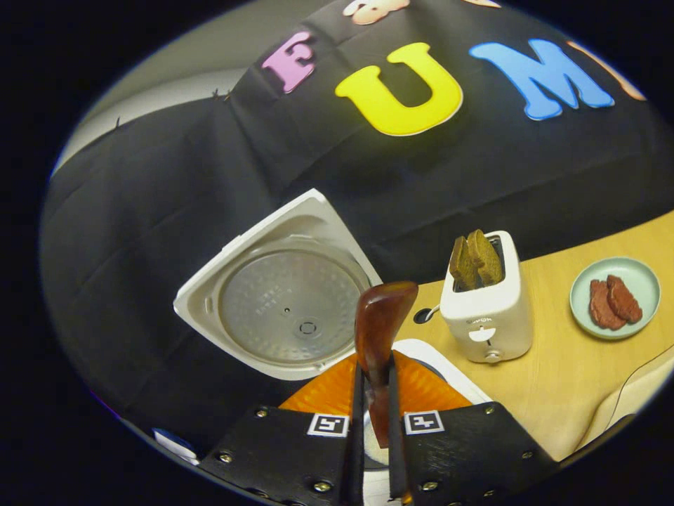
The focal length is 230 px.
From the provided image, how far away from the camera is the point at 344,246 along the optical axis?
0.767ft

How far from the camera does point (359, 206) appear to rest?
680 millimetres

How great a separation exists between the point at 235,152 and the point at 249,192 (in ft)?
0.757

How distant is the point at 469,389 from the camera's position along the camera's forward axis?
0.153 m

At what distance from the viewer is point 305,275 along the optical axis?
0.763ft

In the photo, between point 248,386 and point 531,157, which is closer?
point 531,157

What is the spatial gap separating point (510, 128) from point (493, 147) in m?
0.076

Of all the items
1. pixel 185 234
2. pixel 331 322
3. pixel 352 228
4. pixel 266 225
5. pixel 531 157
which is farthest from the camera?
pixel 185 234

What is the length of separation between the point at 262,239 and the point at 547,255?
638 mm

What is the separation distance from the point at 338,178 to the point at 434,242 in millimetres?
366

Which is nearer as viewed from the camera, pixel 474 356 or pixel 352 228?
pixel 474 356

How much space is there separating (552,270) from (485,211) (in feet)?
0.813

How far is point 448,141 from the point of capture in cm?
44.2

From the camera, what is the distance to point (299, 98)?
59.4cm

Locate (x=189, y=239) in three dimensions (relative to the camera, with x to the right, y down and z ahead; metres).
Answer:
(-0.777, -0.079, 0.993)

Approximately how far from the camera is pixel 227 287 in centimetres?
21.8

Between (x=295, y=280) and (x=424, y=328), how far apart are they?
400mm

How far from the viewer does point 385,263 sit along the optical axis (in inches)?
29.08

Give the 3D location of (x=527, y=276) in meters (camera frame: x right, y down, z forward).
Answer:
(0.454, 0.063, 0.398)

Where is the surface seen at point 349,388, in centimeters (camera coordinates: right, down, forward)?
(0.4, 7.5, 9.2)

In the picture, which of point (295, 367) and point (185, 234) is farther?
point (185, 234)

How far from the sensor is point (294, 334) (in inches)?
9.95

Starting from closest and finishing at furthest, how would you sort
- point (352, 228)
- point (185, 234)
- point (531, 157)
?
point (531, 157) → point (352, 228) → point (185, 234)
